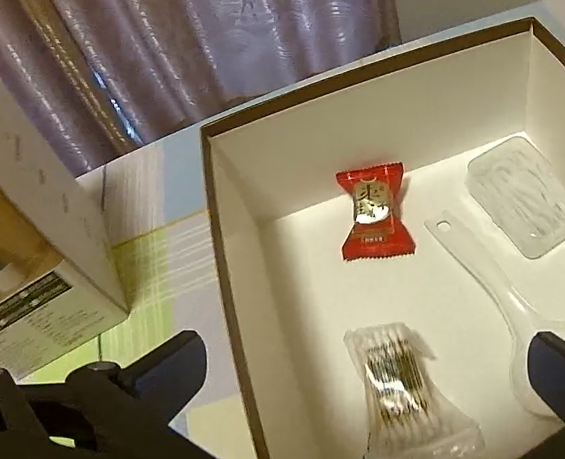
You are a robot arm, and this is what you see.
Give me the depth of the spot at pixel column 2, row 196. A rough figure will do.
278 millimetres

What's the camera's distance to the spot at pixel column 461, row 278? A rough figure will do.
339 millimetres

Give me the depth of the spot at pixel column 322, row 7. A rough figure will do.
1349 millimetres

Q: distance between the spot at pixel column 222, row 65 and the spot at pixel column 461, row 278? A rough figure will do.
1271 millimetres

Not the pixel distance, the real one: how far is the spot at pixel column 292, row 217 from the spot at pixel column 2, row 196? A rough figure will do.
223 millimetres

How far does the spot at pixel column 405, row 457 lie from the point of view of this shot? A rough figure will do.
279 millimetres

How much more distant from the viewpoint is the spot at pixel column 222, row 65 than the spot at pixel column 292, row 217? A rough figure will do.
1048 millimetres

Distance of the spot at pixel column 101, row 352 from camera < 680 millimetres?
yes

